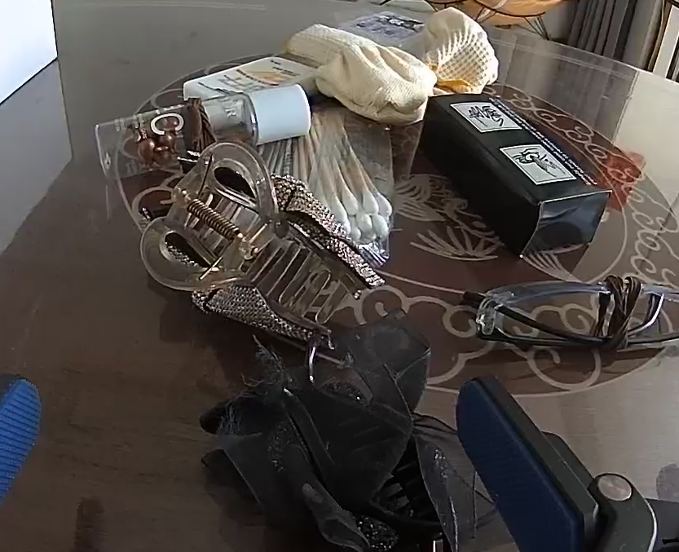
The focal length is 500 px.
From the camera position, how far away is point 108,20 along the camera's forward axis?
41.7cm

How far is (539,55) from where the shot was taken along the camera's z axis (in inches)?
20.28

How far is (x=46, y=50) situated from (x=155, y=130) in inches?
8.00

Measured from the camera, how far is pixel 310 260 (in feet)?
0.502

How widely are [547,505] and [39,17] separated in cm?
40.8

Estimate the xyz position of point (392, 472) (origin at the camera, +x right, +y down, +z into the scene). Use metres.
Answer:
(0.015, 0.050, 0.121)

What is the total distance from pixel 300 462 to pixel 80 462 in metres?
0.070

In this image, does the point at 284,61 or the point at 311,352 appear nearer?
the point at 311,352

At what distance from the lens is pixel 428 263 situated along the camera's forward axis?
0.220m

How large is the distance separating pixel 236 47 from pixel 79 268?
274 millimetres

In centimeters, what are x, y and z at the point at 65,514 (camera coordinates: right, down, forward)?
(-7.4, 7.1, 11.7)

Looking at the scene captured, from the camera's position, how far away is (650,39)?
2.000 metres

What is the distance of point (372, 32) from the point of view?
0.357 metres

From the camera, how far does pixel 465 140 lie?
25.1cm

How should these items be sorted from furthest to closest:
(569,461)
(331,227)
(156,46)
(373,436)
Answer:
(156,46) → (331,227) → (373,436) → (569,461)

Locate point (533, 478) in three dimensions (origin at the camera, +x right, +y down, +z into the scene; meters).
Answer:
(0.035, 0.035, 0.079)

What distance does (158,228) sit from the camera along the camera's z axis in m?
0.144

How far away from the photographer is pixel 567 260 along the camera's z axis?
0.240m

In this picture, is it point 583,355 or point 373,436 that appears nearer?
point 373,436

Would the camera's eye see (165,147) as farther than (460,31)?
No

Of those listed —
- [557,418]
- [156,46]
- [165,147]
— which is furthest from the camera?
[156,46]

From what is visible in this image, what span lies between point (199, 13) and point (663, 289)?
18.72 inches

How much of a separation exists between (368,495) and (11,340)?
134mm
